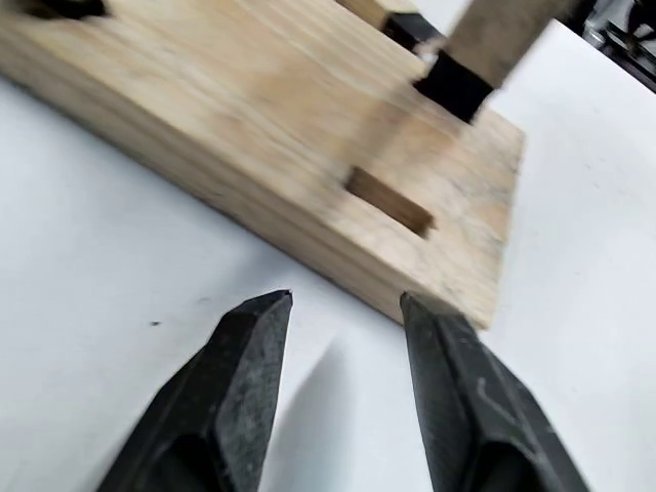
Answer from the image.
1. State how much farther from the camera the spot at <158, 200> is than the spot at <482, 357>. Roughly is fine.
2 inches
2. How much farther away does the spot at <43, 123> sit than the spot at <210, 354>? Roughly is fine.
2 inches
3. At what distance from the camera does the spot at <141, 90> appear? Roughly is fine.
4 inches
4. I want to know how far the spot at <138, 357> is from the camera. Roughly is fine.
3 inches
